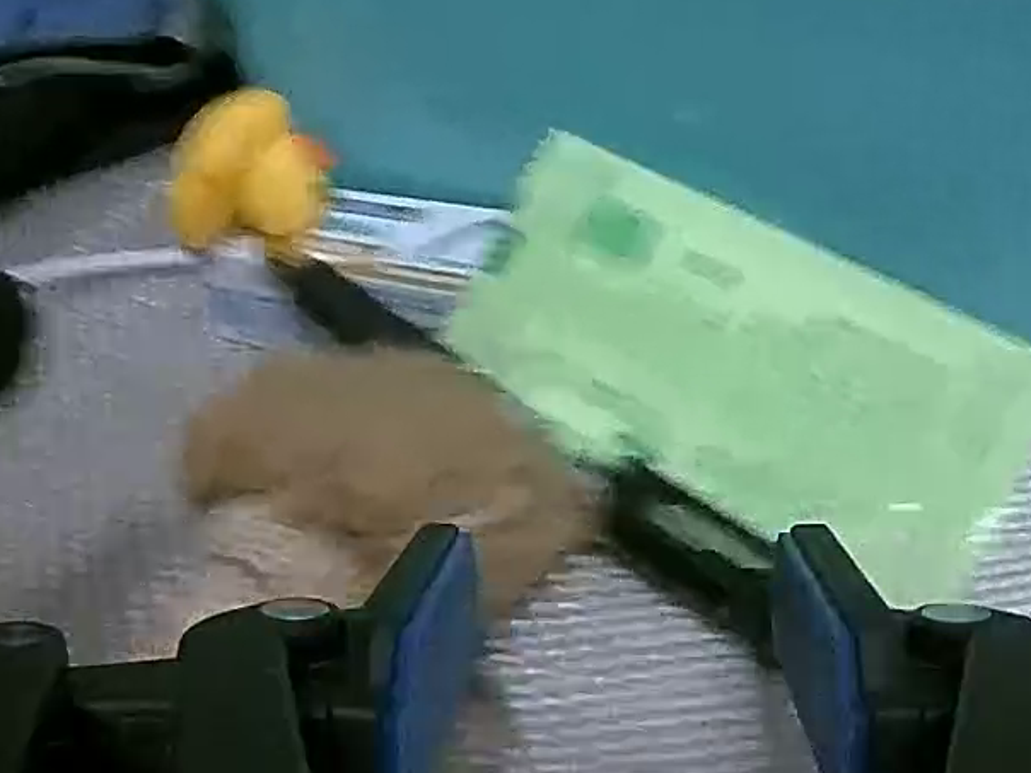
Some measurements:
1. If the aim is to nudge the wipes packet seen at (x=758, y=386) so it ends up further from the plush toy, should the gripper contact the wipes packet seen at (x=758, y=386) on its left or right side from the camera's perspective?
left
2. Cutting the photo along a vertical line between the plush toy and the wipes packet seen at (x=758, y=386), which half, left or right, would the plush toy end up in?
left
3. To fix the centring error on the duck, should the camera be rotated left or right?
left
